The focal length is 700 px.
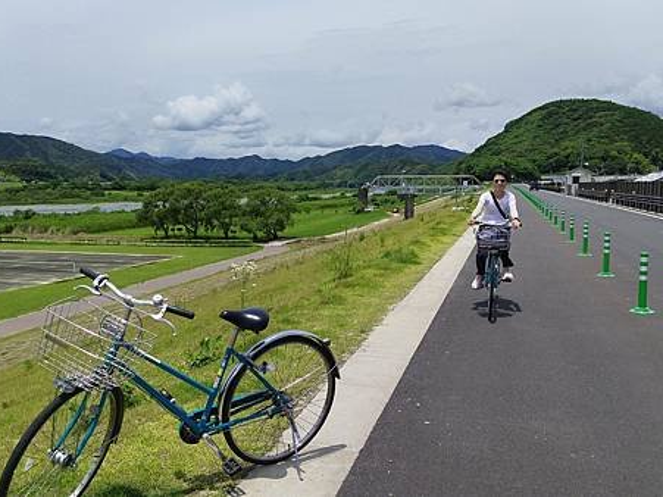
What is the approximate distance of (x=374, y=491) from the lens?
422 cm

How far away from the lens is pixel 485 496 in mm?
4201

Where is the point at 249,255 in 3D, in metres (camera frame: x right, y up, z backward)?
(-8.04, -0.65, -67.75)

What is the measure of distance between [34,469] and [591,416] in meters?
4.21

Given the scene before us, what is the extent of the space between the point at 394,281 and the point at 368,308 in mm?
3341

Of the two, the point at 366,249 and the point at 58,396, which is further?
the point at 366,249

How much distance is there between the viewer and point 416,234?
1129 inches

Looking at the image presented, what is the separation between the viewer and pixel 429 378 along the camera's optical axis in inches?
267

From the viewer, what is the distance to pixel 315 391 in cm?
558

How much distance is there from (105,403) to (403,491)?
1849mm

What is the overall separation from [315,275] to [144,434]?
580 inches

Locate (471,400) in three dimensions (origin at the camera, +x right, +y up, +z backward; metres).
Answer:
(1.21, -1.32, -6.08)

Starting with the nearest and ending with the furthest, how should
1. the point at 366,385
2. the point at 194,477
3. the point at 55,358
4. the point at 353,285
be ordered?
the point at 55,358, the point at 194,477, the point at 366,385, the point at 353,285

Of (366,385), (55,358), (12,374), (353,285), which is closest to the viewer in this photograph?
(55,358)

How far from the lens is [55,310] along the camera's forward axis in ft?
12.1

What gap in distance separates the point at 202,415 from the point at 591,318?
24.1 ft

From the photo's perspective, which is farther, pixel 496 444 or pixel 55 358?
pixel 496 444

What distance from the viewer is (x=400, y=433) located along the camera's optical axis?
5.24m

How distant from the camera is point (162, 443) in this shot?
493 centimetres

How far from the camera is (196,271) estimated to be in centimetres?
5371

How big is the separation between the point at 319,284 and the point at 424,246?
7334mm

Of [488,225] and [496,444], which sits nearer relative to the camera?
[496,444]

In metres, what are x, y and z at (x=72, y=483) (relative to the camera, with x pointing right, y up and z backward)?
(-1.52, -1.38, -4.03)
